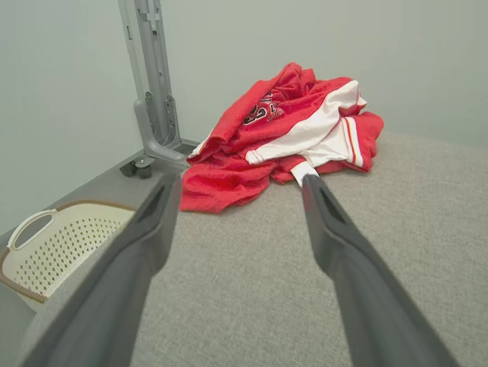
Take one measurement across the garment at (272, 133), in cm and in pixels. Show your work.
Physical size ≈ 12.7 cm
Edges: (258, 81), (286, 181)
Apparent size = √((286 − 258)² + (181 − 81)²) = 104 px
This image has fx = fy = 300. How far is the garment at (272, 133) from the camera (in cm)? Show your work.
Distance from the camera = focal length × physical size / apparent size = 300 × 12.7 / 104 = 36.6 cm
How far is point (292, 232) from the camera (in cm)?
28.1
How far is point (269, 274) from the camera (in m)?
0.246
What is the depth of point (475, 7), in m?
0.563
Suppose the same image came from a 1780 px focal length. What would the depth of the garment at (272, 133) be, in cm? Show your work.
Distance from the camera = focal length × physical size / apparent size = 1780 × 12.7 / 104 = 217.4 cm
